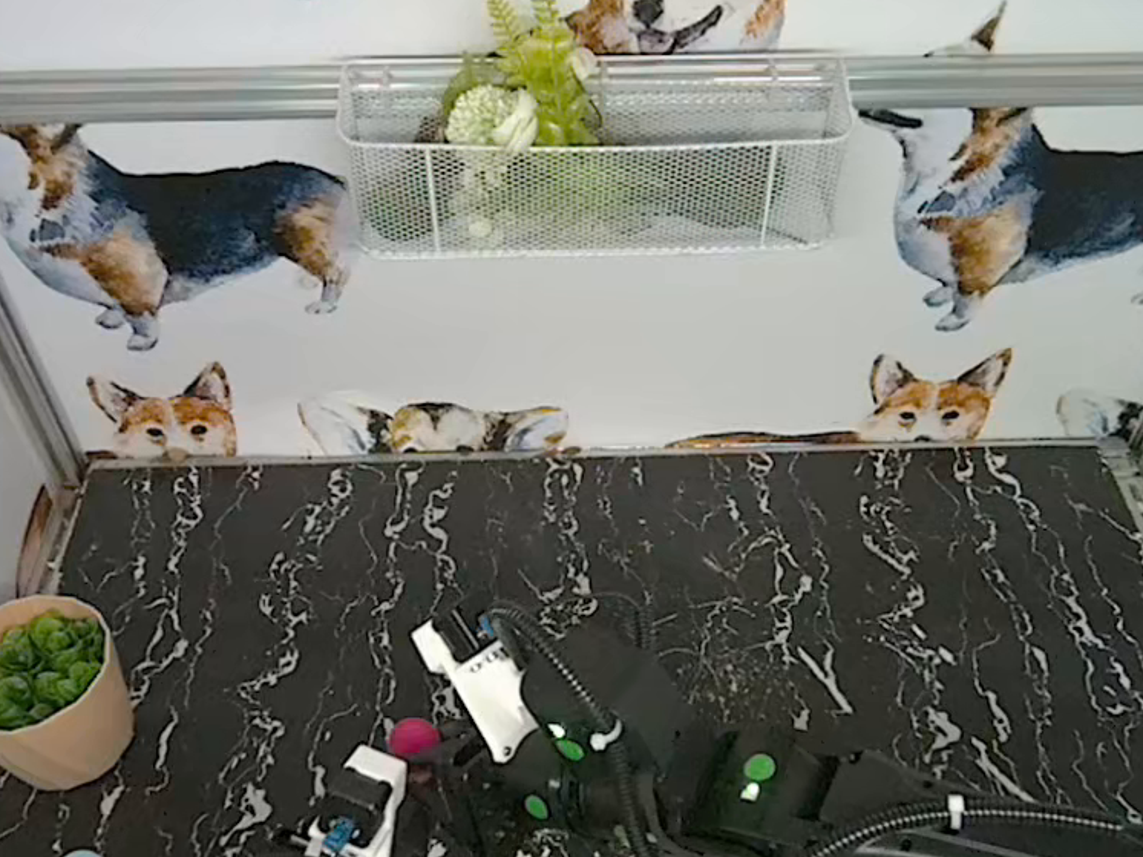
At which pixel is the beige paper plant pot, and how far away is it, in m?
(58, 748), 0.905 m
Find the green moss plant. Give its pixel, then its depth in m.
(42, 663), 0.927 m
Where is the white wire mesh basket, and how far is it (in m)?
(748, 149), 0.863 m
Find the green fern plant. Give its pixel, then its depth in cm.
(533, 86), 84.0 cm
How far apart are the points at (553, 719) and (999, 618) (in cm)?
69.3
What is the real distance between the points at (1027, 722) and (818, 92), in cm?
57.6
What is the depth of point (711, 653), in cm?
108.0
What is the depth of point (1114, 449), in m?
1.28
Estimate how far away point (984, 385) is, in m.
1.23
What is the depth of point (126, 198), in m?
1.04
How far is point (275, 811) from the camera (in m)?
0.97
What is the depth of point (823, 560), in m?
1.15
